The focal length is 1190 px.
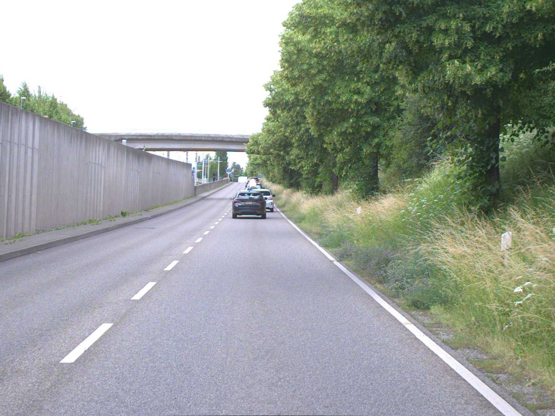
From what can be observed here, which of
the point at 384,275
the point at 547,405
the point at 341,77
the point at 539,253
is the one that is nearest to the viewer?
the point at 547,405

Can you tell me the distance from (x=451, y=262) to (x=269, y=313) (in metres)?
2.36

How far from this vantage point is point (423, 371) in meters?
10.2

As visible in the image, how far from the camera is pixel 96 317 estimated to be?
14.1 meters

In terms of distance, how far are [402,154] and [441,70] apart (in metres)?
20.3

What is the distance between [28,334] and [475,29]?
29.2 ft

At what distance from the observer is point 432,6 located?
1872cm

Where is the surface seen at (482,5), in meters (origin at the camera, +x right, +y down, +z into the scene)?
(3.18, -3.13, 18.44)

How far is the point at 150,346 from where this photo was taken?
11737mm

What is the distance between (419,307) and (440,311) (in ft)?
1.55

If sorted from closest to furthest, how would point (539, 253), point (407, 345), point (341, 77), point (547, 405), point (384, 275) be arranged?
point (547, 405) → point (539, 253) → point (407, 345) → point (384, 275) → point (341, 77)

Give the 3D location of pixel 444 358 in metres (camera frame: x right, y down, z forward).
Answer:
(1.55, 1.39, 11.08)

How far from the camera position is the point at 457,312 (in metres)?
14.9

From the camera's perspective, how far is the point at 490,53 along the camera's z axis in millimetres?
18337

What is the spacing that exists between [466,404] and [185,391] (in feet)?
7.00

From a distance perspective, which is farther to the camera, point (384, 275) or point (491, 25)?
point (384, 275)

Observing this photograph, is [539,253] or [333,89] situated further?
[333,89]

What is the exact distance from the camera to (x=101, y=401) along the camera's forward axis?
863 cm

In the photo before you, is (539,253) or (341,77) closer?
(539,253)

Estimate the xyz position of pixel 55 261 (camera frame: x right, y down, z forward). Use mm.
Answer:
(-4577, 1104, 24472)

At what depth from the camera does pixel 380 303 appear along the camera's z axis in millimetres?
16386

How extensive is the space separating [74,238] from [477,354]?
2178 cm

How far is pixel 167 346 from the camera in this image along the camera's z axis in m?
11.7
